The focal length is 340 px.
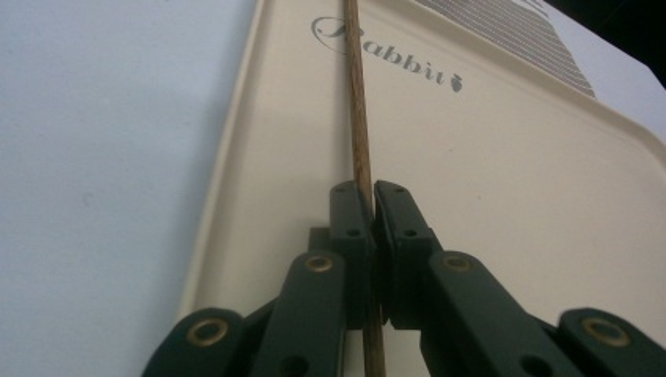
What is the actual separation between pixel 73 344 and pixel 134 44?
98 millimetres

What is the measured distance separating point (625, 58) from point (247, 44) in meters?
0.597

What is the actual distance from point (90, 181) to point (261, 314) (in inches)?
2.56

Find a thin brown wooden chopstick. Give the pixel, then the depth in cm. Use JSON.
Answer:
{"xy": [357, 118], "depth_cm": 14.4}

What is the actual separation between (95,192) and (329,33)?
0.433ft

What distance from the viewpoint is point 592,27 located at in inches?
48.19

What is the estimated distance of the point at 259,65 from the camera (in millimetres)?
139

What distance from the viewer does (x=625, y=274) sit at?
7.52 inches

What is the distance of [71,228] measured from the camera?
84mm

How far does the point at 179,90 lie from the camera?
119 millimetres

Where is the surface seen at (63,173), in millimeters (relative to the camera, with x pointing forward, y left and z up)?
(90, 71, 4)

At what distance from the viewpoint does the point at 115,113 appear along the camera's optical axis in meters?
0.104

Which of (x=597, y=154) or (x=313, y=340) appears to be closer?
(x=313, y=340)

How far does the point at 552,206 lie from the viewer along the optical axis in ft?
0.624

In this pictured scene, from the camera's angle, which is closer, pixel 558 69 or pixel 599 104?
pixel 599 104

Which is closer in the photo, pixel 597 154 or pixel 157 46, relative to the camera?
pixel 157 46

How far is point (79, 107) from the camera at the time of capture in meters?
0.100

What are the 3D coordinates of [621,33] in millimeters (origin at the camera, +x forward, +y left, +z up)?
(1192, -1022, 544)
